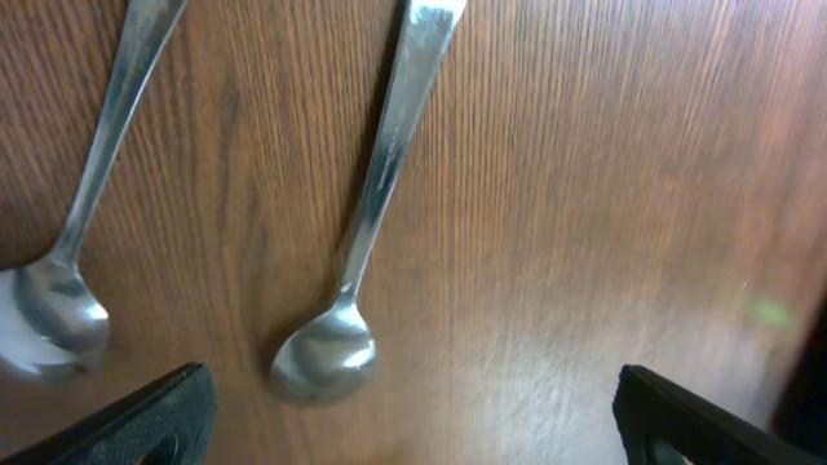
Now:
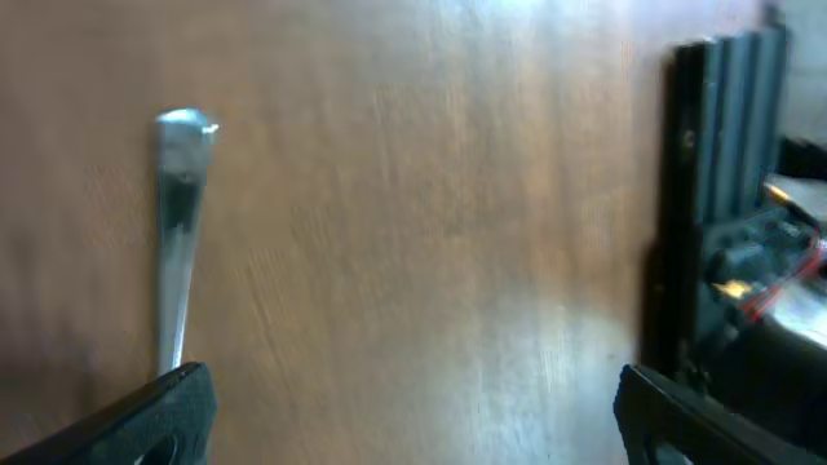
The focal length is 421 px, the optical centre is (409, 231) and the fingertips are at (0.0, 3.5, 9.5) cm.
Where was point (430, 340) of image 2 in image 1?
[607, 292]
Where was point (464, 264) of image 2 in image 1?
[667, 212]
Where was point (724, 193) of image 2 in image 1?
out of view
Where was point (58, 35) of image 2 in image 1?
out of view
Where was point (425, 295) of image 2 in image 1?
[618, 240]
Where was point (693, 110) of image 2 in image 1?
out of view
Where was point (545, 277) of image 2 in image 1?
[742, 244]
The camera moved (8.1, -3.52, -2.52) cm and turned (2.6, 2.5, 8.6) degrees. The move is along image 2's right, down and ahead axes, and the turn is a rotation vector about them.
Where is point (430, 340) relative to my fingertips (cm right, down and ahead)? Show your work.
Same point in image 1: (607, 292)
Lens distortion: small
Corrected for the turn = (607, 292) rotated by (-2.6, -2.5, -8.6) degrees = (594, 282)
Disparity in x = 594 - 430 = 164 px
Pixels from centre = 594 - 409 = 185 px
Depth = (focal length * move right - pixels from centre * move ahead) / disparity = (421 * 8.1 - 185 * (-2.52)) / 164 = (3410.1 - (-466.2)) / 164 = 3876.3 / 164 = 23.6 cm
Right of the camera = (x - centre x) * depth / focal length = (430 - 409) * 23.6 / 421 = 1.2 cm
Down from the camera = (y - centre y) * depth / focal length = (340 - 231) * 23.6 / 421 = 6.1 cm
From the fingertips = (right, down, depth) - fingertips = (1.2, 6.1, 23.6) - (0.0, 3.5, 9.5) = (1.2, 2.6, 14.1) cm
Would closing now pinch that exact spot? no
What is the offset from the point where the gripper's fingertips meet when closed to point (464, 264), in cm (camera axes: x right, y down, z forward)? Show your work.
Same point in image 1: (667, 212)
Lens distortion: small
Corrected for the turn = (667, 212) rotated by (-2.6, -2.5, -8.6) degrees = (638, 195)
Disparity in x = 638 - 464 = 174 px
Pixels from centre = 638 - 409 = 229 px
Depth = (focal length * move right - pixels from centre * move ahead) / disparity = (421 * 8.1 - 229 * (-2.52)) / 174 = (3410.1 - (-577.08)) / 174 = 3987.18 / 174 = 22.9 cm
Right of the camera = (x - centre x) * depth / focal length = (464 - 409) * 22.9 / 421 = 3.0 cm
Down from the camera = (y - centre y) * depth / focal length = (264 - 231) * 22.9 / 421 = 1.8 cm
From the fingertips = (right, down, depth) - fingertips = (3.0, 1.8, 22.9) - (0.0, 3.5, 9.5) = (3.0, -1.7, 13.4) cm
Would closing now pinch that exact spot? no
